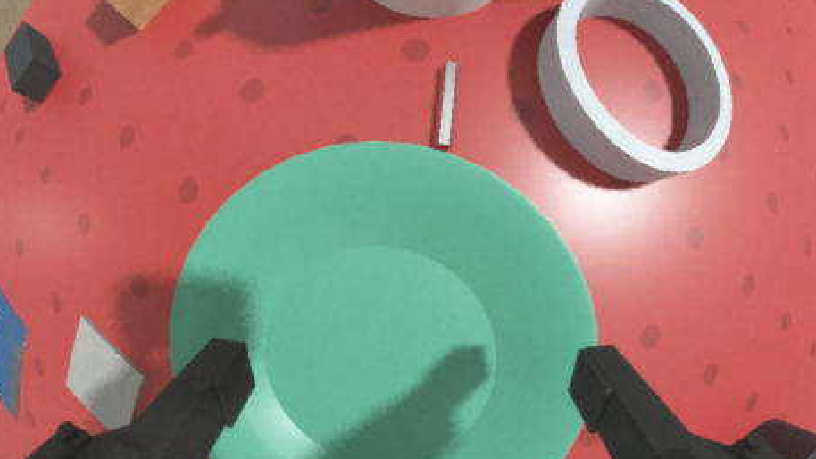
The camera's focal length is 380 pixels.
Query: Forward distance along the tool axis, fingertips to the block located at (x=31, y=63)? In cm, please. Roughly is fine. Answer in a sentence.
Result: To be level with the block located at (x=31, y=63), the gripper must still advance 6 cm.
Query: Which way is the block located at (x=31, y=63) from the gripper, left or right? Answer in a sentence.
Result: With the gripper as reference, the block located at (x=31, y=63) sits to the left.
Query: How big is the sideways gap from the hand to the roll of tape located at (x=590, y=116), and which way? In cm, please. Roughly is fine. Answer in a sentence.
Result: For the fingers to line up with the roll of tape located at (x=590, y=116), the hand should shift 6 cm right.
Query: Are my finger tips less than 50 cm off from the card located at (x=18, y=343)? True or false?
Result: true
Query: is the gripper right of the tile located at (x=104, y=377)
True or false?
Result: true
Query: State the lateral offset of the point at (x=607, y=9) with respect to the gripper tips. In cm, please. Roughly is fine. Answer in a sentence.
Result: Measured left/right from the fingertips, the point at (x=607, y=9) sits 9 cm right.
